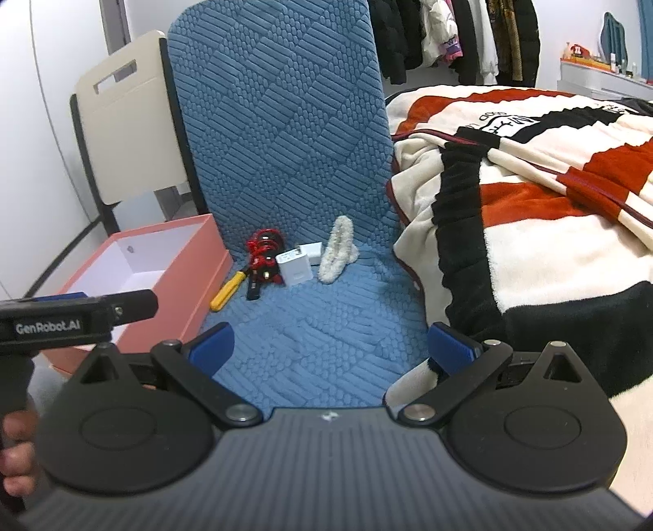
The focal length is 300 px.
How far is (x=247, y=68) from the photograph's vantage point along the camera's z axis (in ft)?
1.38

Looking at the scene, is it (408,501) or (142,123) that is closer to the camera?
(408,501)

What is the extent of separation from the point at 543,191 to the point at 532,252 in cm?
10.0

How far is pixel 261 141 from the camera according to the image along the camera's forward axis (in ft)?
1.58

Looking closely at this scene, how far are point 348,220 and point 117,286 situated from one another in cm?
55.6

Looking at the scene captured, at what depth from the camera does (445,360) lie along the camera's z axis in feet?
0.33

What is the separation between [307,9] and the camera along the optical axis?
36.6 centimetres

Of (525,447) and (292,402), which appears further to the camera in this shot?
(292,402)

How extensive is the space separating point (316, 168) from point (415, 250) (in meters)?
0.25

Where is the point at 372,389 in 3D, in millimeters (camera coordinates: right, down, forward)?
(49, 162, 334)

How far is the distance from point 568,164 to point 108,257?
32.98 inches

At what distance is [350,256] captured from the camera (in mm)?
516

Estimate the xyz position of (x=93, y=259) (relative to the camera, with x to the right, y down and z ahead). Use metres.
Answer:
(-0.554, 0.010, 0.537)

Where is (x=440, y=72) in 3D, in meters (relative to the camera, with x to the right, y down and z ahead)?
(0.547, -0.908, 1.230)

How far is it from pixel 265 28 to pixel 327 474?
0.55 meters

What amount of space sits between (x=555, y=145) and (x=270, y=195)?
461mm

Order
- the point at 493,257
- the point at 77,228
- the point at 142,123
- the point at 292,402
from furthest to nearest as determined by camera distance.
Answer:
1. the point at 77,228
2. the point at 142,123
3. the point at 292,402
4. the point at 493,257

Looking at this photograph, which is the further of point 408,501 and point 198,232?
point 198,232

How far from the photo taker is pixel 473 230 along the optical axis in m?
0.27

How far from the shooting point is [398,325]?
409 millimetres

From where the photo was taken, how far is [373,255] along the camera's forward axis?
0.51 metres

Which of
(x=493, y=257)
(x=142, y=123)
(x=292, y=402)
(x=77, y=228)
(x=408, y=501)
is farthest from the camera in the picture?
(x=77, y=228)

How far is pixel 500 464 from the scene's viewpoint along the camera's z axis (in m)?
0.04
